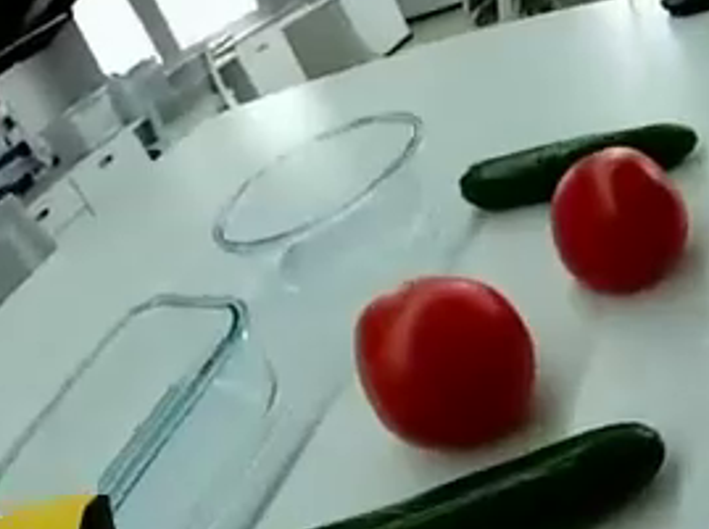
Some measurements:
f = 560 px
From the camera's view, relative to the large tomato near (441,340), the cucumber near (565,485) is on the right.
In this shot, the vertical image direction of the large tomato near (441,340) with respect to the cucumber is up.
